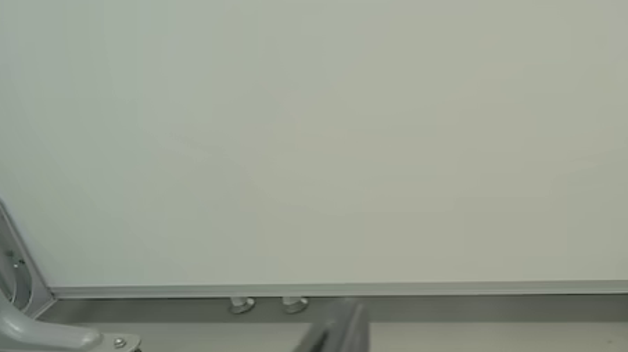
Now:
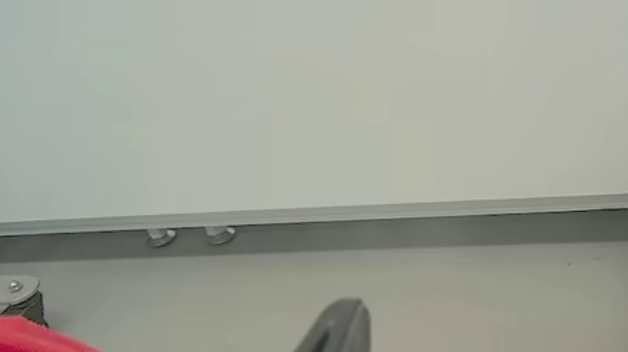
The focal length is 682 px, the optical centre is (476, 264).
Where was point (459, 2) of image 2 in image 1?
[521, 112]
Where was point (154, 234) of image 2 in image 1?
[235, 302]
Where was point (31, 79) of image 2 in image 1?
[149, 165]
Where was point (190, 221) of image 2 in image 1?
[268, 290]
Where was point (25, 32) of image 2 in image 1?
[150, 126]
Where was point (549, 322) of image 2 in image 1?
out of view
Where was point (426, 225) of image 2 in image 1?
[479, 301]
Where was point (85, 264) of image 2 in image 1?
[171, 326]
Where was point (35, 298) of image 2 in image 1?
out of view
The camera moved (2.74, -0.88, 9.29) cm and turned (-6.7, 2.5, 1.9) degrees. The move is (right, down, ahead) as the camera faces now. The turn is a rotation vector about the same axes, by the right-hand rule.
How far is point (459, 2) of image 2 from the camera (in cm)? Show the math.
Same point in image 1: (521, 112)
Lens distortion: small
Corrected for the turn = (521, 112) rotated by (6.7, -2.5, -1.9) degrees = (486, 25)
Disparity in x = 486 − 459 = 27 px
Pixels from centre = 486 − 476 = 10 px
Depth = (focal length × move right − pixels from centre × move ahead) ÷ disparity = (682 × 2.74 − 10 × 9.29) ÷ 27 = (1868.68 − 92.9) ÷ 27 = 1775.78 ÷ 27 = 65.8 cm
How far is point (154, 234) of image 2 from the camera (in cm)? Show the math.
Same point in image 1: (235, 302)
Lens distortion: small
Corrected for the turn = (235, 302) rotated by (6.7, -2.5, -1.9) degrees = (201, 231)
Disparity in x = 201 − 154 = 47 px
Pixels from centre = 201 − 476 = -275 px
Depth = (focal length × move right − pixels from centre × move ahead) ÷ disparity = (682 × 2.74 − (-275) × 9.29) ÷ 47 = (1868.68 − (-2554.75)) ÷ 47 = 4423.43 ÷ 47 = 94.1 cm
